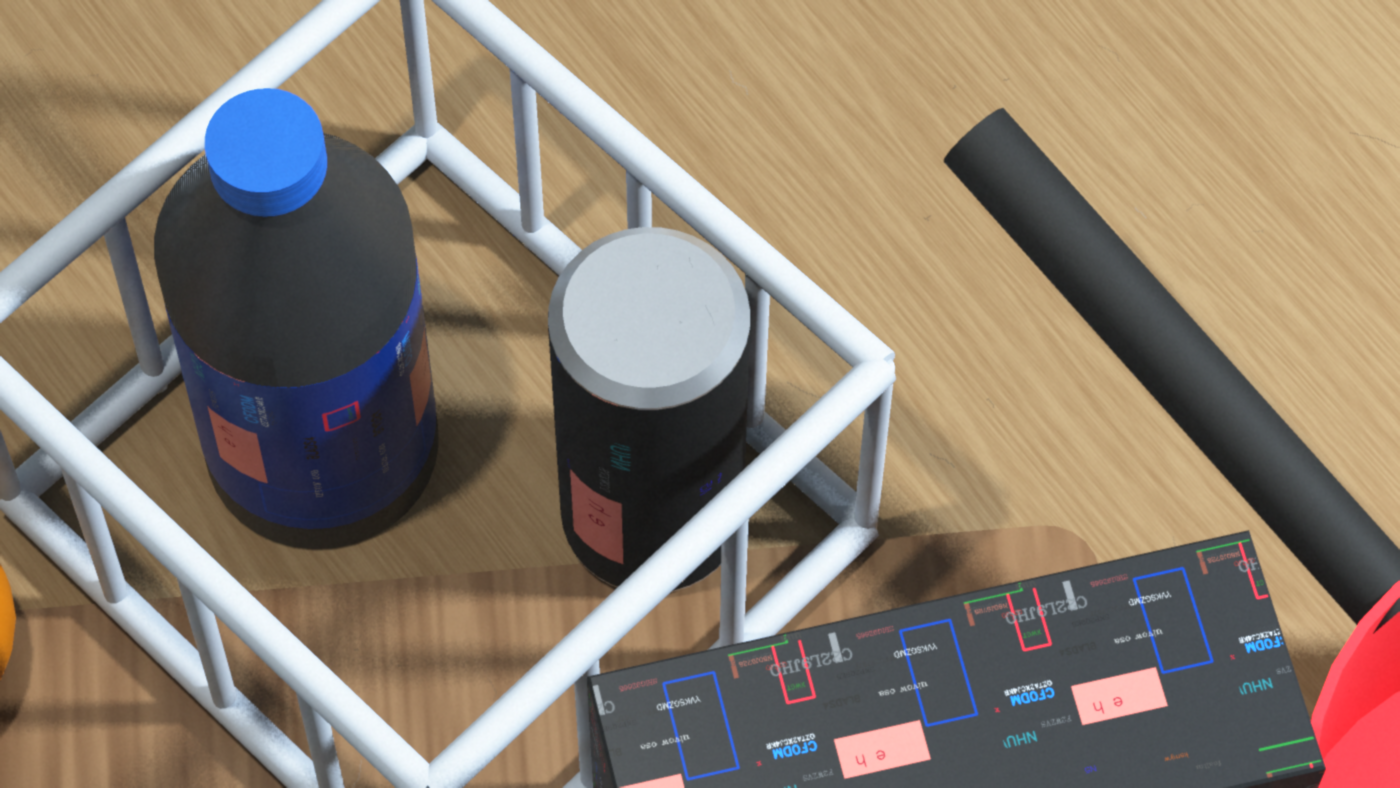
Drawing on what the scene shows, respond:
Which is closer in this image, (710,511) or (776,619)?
(710,511)

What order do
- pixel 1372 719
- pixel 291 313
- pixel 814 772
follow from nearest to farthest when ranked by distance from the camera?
1. pixel 814 772
2. pixel 291 313
3. pixel 1372 719

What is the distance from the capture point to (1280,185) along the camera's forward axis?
1225mm

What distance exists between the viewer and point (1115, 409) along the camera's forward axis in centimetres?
119.3

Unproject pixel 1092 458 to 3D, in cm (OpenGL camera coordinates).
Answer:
(11.5, -1.9, -118.6)

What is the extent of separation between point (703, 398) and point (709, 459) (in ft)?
0.136

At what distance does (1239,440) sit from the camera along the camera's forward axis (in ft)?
3.526

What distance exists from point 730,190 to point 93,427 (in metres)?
0.205

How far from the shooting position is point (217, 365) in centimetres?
107.1

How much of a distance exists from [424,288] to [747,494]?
0.192 meters

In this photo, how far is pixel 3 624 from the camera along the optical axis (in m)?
1.116

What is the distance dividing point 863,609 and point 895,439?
0.182 ft

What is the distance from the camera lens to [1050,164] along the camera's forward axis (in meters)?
1.094

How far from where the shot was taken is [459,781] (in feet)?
3.347

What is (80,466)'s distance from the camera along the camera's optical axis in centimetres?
105.5

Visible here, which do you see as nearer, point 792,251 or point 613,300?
point 613,300

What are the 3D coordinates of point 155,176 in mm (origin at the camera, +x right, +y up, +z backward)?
(-147, 59, -1093)
